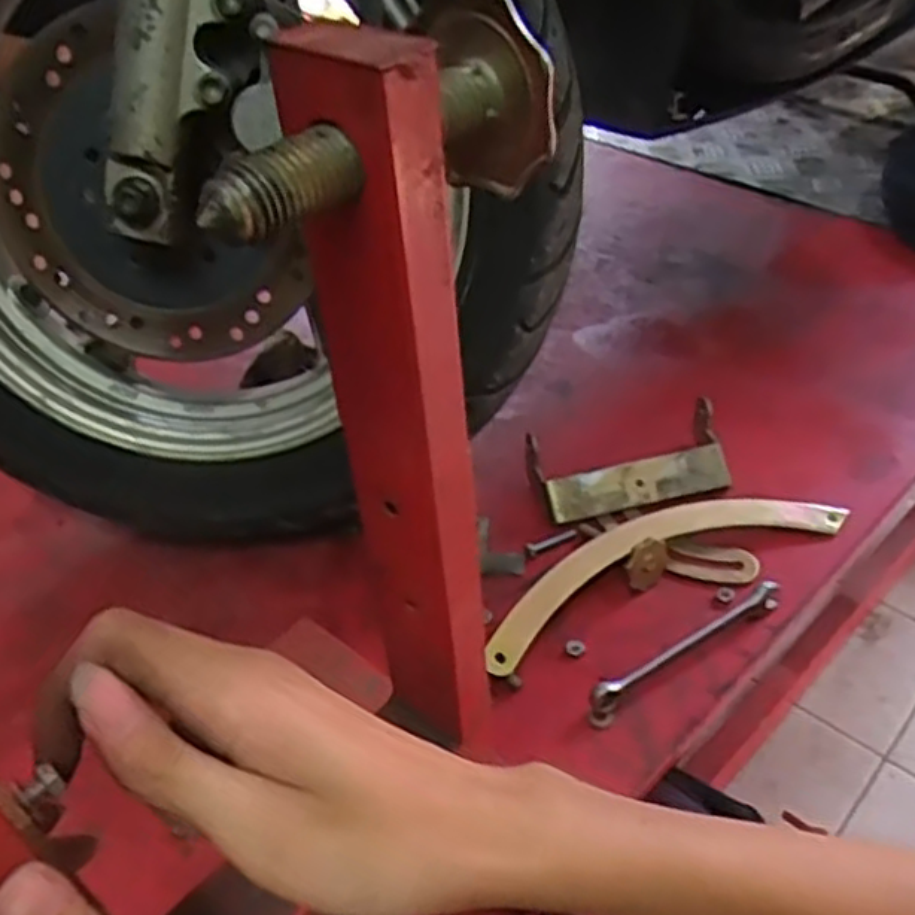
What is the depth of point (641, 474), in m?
0.63
